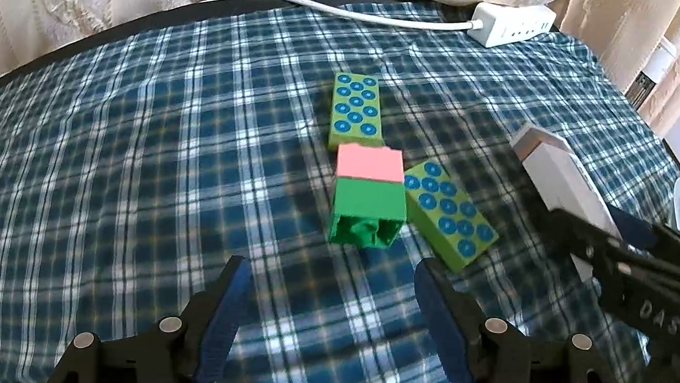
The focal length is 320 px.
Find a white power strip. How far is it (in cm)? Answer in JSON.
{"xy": [503, 23], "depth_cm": 27.7}
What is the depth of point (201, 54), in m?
0.24
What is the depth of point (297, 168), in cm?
18.1
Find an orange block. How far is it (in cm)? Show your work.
Position in the image: (357, 160)
Opposite edges: (337, 158), (403, 165)
Size in pixels = √((403 - 337)² + (165 - 158)²) = 66 px
True size ≈ 3.1 cm
Distance from the camera = focal length · true size / size in pixels = 320 · 3.1 / 66 = 15.0 cm
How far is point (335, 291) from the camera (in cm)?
14.1
